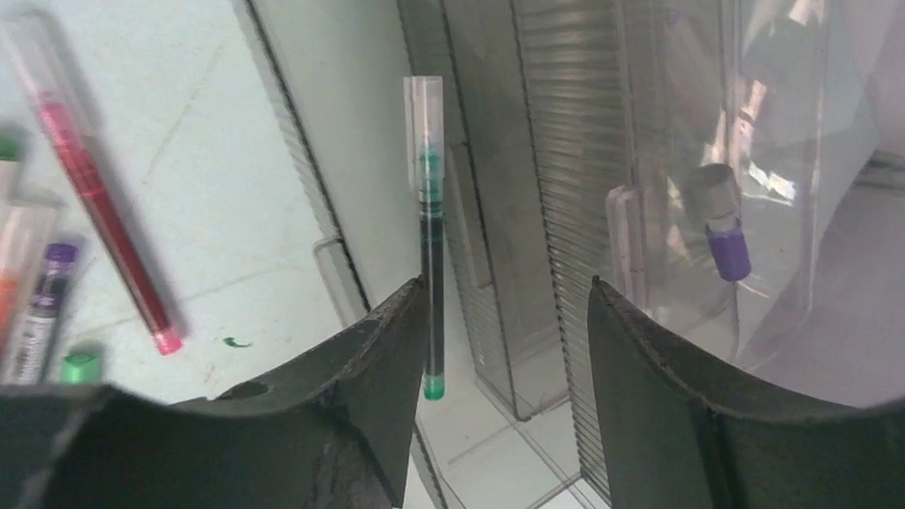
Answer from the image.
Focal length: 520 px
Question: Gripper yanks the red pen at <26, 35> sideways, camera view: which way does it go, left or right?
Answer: Right.

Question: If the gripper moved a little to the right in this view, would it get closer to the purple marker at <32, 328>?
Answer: No.

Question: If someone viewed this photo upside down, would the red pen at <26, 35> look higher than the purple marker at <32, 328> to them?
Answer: No.

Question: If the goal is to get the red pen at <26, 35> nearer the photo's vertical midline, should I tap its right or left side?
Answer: Left.

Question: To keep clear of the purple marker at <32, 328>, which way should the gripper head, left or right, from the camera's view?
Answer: Right.

